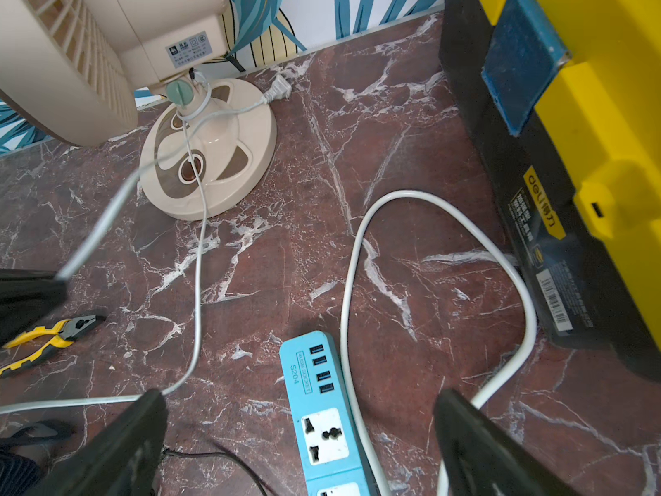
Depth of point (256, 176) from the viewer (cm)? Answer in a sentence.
Relative to the camera, point (256, 176) sits at a depth of 35.7 centimeters.
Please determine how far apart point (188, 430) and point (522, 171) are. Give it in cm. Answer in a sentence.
Between point (188, 430) and point (522, 171), the distance is 38.7 centimeters.
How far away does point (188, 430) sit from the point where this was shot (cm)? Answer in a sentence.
The z-distance from the camera to point (188, 430) is 28.6 centimeters.
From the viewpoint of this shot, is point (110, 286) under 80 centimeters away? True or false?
True
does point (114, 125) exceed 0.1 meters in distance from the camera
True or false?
True
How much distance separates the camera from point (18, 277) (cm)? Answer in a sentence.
Point (18, 277) sits 12.9 centimeters from the camera.
